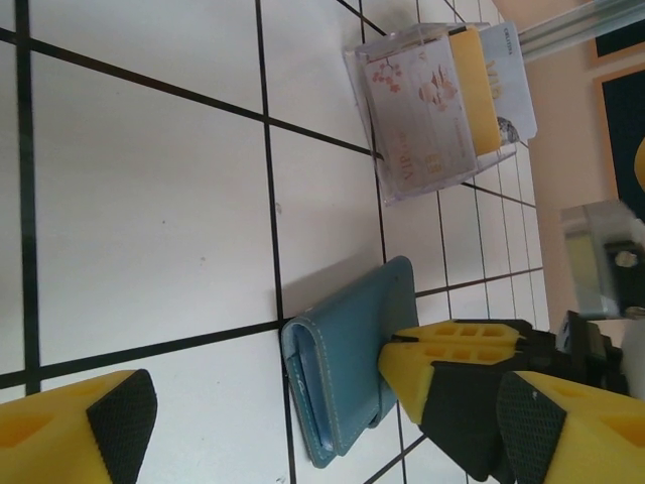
Find the distance between point column 82, row 239 and the camera.
(A) 0.089 m
(B) 0.127 m
-> (B)
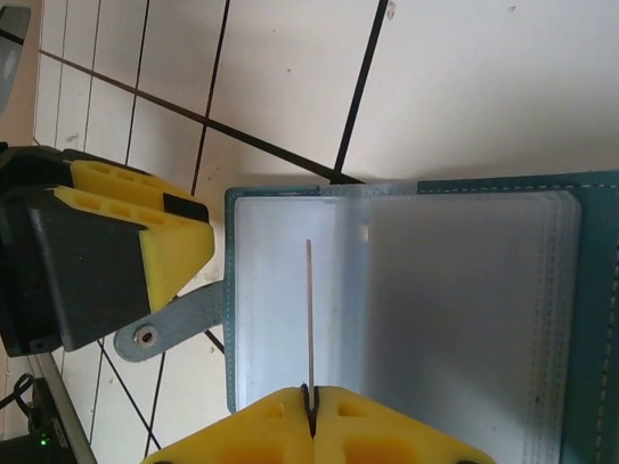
Find the distance between point column 131, row 357 and the camera.
(A) 0.358 m
(B) 0.185 m
-> (B)
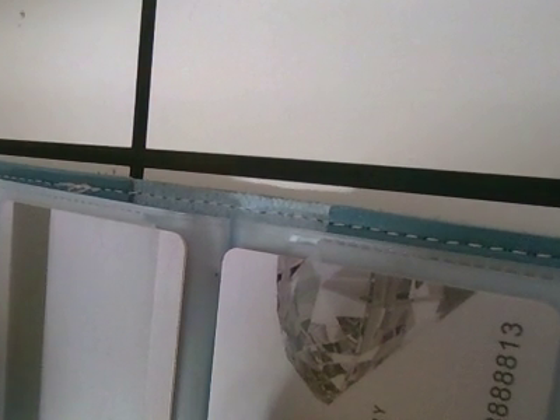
Find the distance between point column 58, row 73 and the camera.
(A) 0.128 m
(B) 0.084 m
-> (A)
